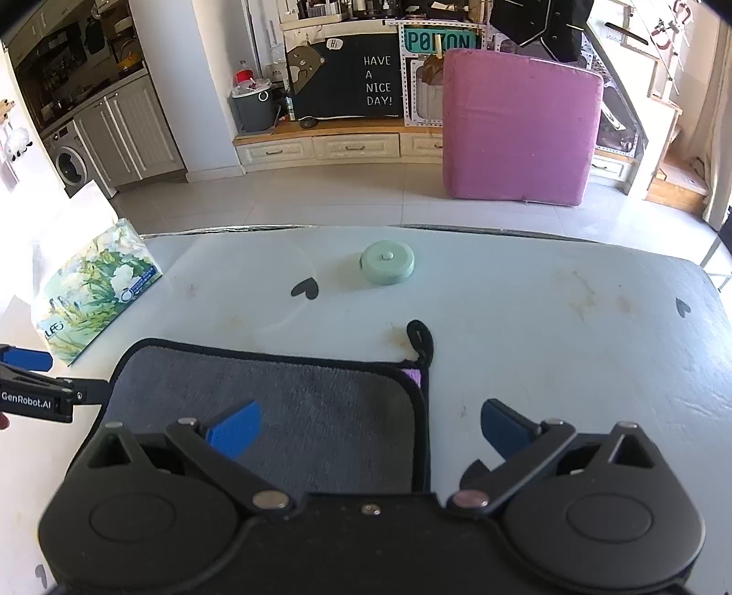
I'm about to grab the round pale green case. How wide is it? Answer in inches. 2.1in
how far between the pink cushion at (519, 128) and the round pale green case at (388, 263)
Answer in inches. 53.9in
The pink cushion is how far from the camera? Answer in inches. 48.8in
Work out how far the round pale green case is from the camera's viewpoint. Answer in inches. 12.4in
